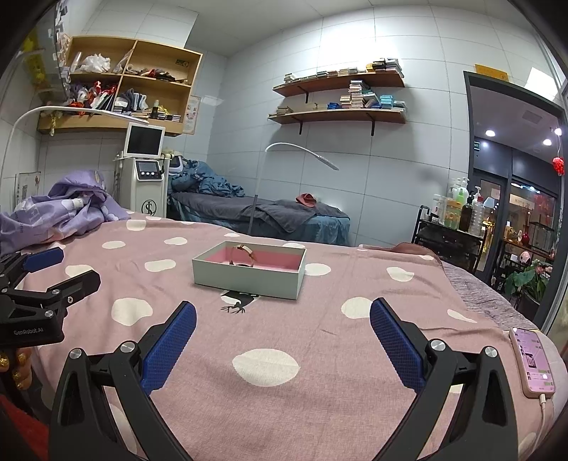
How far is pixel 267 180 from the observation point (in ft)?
6.94

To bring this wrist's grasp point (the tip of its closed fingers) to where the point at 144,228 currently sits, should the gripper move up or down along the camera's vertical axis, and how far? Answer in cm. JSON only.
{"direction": "up", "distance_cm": 7.0}

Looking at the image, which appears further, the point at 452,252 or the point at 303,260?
the point at 452,252

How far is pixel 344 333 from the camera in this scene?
25.5cm

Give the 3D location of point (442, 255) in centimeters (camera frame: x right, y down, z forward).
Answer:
(69.4, 7.4, 77.2)

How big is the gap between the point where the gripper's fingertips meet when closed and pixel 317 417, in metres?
0.11

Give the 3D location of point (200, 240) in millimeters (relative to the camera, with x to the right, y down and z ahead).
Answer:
(-247, 6, 616)

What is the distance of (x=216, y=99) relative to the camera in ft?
8.73

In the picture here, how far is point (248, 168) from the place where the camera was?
2293 millimetres

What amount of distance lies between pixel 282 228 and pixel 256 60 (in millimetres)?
2467

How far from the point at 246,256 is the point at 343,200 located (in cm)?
126.9

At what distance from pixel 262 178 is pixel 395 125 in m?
1.36

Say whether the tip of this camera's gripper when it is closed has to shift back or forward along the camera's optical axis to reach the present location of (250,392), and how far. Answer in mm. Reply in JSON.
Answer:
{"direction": "forward", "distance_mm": 23}

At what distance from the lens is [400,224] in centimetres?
133.3

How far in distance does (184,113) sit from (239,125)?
856 millimetres

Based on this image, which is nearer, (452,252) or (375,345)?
(375,345)

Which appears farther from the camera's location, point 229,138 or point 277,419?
point 229,138

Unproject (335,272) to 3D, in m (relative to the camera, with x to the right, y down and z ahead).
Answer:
(0.113, 0.074, 0.466)

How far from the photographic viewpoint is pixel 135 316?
8.91 inches

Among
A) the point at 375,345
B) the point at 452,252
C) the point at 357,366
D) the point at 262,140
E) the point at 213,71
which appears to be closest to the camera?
the point at 357,366

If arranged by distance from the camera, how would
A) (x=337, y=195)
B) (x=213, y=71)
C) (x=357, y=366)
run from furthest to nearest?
(x=213, y=71)
(x=337, y=195)
(x=357, y=366)

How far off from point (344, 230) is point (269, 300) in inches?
41.78

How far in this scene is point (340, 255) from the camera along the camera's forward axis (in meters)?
0.57

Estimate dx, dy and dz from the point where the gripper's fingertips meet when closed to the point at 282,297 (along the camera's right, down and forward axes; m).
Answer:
(-0.004, 0.061, 0.227)

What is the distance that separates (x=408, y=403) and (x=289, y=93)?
7.374ft

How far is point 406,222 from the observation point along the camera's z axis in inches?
51.30

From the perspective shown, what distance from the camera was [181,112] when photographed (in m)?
1.63
